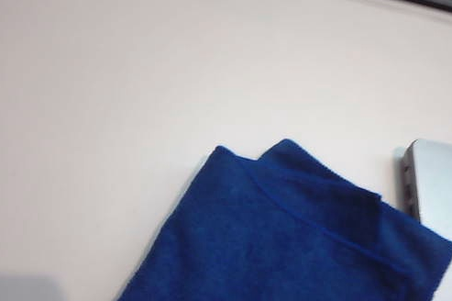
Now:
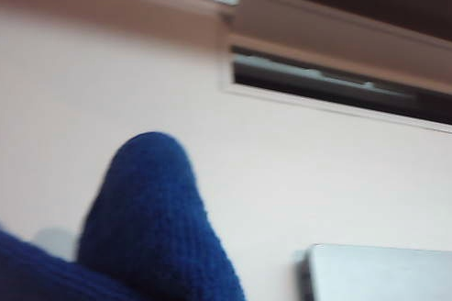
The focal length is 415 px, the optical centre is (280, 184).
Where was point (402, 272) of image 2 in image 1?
out of view
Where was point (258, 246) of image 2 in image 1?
[360, 138]
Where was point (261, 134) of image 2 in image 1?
[368, 37]
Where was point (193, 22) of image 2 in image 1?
out of view
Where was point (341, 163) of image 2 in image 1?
[448, 72]
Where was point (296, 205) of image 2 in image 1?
[399, 106]
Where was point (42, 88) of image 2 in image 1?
out of view
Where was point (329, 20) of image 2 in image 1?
out of view
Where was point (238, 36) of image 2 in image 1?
out of view
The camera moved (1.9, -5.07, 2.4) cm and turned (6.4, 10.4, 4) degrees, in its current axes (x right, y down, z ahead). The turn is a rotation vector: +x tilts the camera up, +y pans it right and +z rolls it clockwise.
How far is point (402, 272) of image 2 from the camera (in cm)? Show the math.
In image 1: out of view, so can't triangulate
Estimated depth ≈ 34.0 cm
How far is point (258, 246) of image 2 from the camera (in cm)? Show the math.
In image 1: (360, 138)
Lens distortion: small
Corrected for the turn = (360, 138) rotated by (-6.4, -10.4, -4) degrees = (282, 182)
Disparity in y = 182 - 246 = -64 px
Pixels from centre = 182 - 184 = -2 px
Depth = (focal length * move down - pixels from centre * move ahead) / disparity = (415 * (-5.07) - (-2) * 2.4) / (-64) = (-2104.05 - (-4.8)) / (-64) = -2099.25 / (-64) = 32.8 cm
